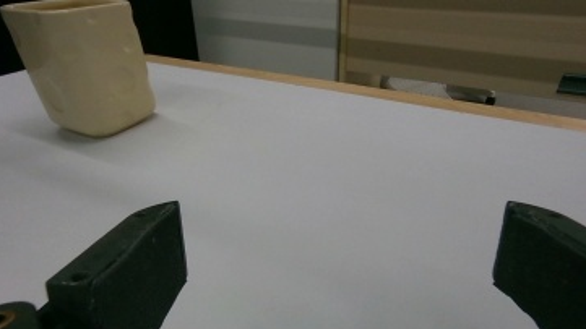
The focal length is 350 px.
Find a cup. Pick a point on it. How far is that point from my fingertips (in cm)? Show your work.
Where the fingertips would meet: at (335, 214), depth: about 11.2 cm
Cup: at (75, 36), depth: about 28.3 cm
Forward = object depth - fingertip depth = 28.3 - 11.2 = 17.1 cm
Right of the fingertips: about -19.7 cm
Down from the fingertips: about -13.4 cm
Total distance = sqrt(forward^2 + right^2 + down^2) = sqrt(17.1^2 + (-19.7)^2 + (-13.4)^2) = 29.3 cm
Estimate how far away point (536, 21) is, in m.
1.128
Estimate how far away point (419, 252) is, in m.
0.207
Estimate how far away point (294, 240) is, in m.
0.217
